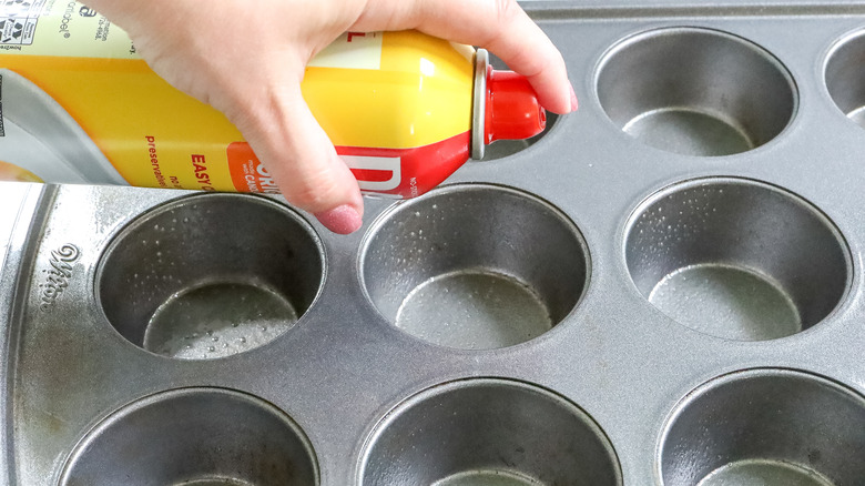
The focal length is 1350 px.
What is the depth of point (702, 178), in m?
0.41
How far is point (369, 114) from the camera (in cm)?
33.1
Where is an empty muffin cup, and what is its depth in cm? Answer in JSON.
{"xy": [474, 266], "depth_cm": 44.1}
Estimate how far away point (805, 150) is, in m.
0.42
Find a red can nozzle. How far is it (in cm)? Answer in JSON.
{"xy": [511, 108], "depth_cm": 34.4}
